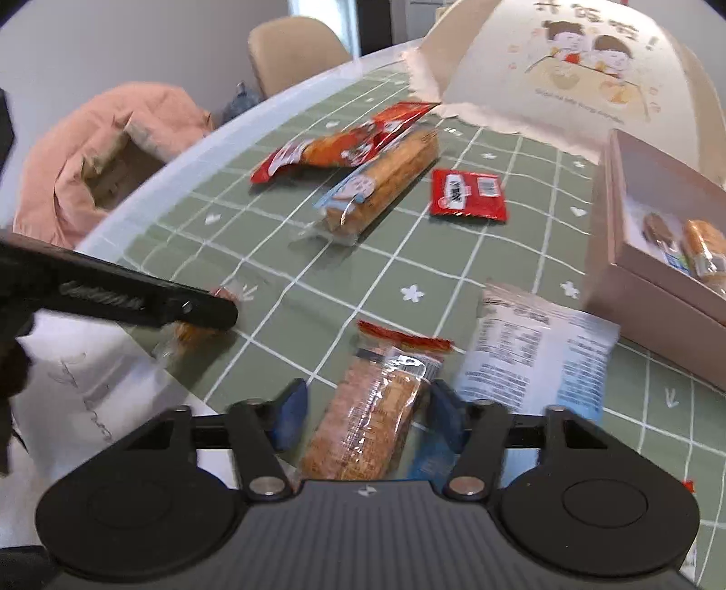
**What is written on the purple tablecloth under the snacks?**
The tablecloth is green, with white grid lines and flowers.

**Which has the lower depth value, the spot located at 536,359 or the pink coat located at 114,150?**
the spot located at 536,359

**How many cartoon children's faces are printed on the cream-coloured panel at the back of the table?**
There are two cartoon children's faces on it.

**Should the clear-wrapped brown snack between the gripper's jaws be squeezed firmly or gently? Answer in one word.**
Gently

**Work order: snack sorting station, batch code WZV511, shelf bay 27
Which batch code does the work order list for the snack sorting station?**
The work order lists batch code WZV511.

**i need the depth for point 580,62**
277 millimeters

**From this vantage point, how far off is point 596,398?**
145 millimeters

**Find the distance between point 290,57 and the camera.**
813 millimeters

